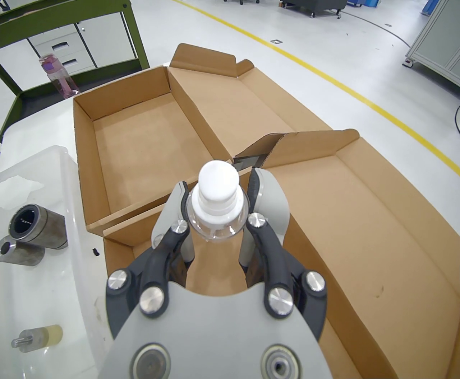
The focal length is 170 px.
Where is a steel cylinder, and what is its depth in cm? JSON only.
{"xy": [34, 224], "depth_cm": 21.0}
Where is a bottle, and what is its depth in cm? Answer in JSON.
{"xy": [51, 66], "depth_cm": 60.1}
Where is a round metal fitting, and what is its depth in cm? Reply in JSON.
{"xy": [152, 361], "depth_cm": 4.4}
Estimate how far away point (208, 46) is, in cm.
194.1
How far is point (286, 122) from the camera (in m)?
0.391
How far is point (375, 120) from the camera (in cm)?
126.2
